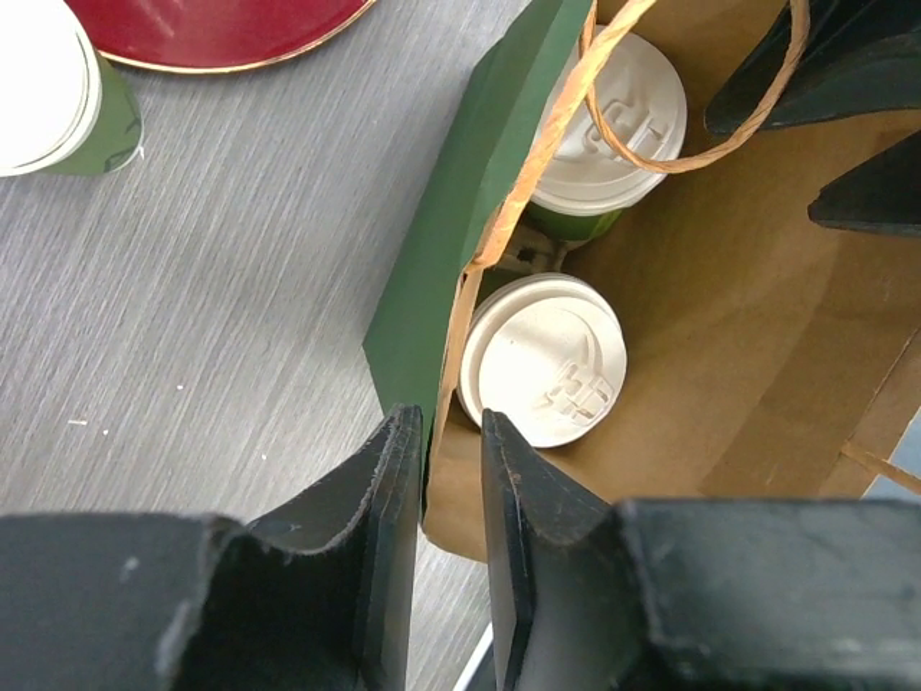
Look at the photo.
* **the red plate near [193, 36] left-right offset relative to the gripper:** 15.6 centimetres to the left
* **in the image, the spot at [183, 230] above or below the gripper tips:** above
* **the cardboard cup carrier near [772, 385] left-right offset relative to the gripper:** 12.1 centimetres to the right
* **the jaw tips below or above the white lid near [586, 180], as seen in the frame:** below
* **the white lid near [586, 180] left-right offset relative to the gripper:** 6.1 centimetres to the right
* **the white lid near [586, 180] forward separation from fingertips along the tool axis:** 13.8 centimetres
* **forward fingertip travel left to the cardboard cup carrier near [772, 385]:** 4.3 centimetres
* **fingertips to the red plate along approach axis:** 27.9 centimetres
